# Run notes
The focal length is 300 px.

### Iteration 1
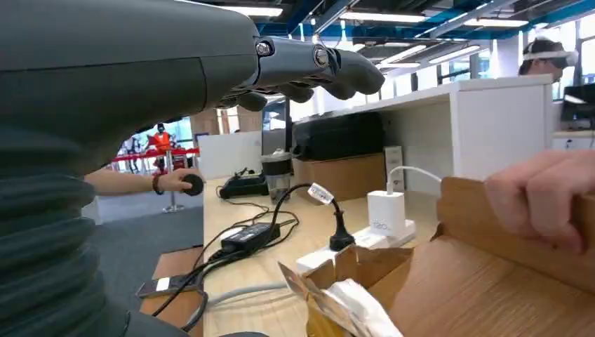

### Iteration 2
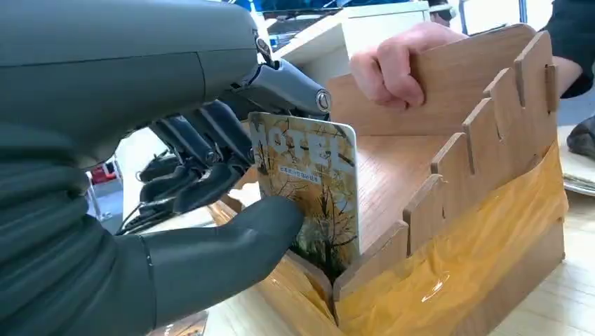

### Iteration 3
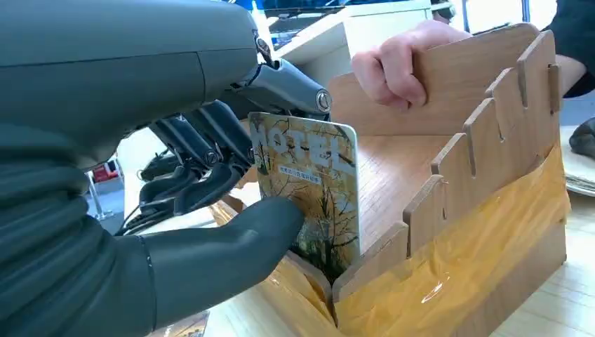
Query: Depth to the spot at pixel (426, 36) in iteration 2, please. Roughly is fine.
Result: about 13 cm
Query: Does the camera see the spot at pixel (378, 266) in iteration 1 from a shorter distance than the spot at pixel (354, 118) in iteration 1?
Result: yes
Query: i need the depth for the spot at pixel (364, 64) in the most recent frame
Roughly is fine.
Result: about 15 cm
